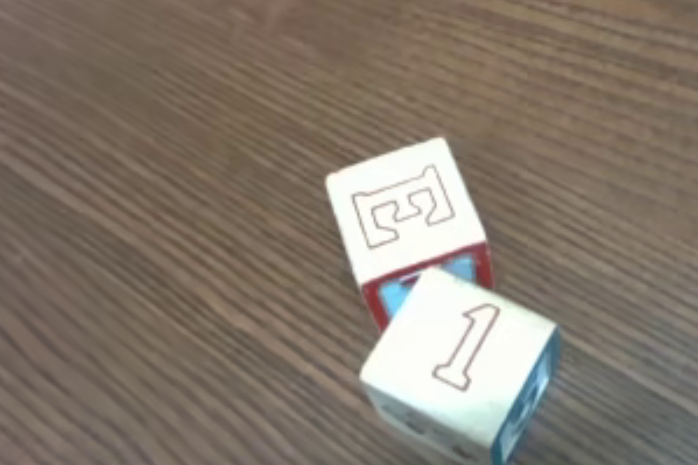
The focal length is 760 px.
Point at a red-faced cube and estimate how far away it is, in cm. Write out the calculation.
Position in the image: (398, 197)
Endpoints: (348, 254), (472, 206)
Size in the image = √((472 - 348)² + (254 - 206)²) = 133 px
True size ≈ 2.9 cm
Depth = focal length · true size / size in the image = 760 · 2.9 / 133 = 16.6 cm
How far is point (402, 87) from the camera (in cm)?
22.6
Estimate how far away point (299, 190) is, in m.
0.212
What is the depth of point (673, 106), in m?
0.213
